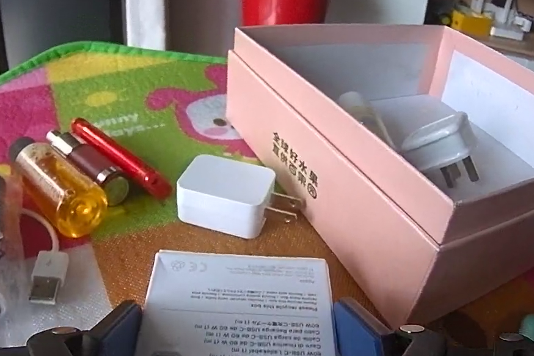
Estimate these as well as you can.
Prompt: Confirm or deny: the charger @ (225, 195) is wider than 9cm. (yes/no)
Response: no

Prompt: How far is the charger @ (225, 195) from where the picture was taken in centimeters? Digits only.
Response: 21.6

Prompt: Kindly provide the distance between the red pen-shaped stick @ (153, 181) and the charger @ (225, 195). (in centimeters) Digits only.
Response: 4.2

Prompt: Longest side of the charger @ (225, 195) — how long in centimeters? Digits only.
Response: 6.4

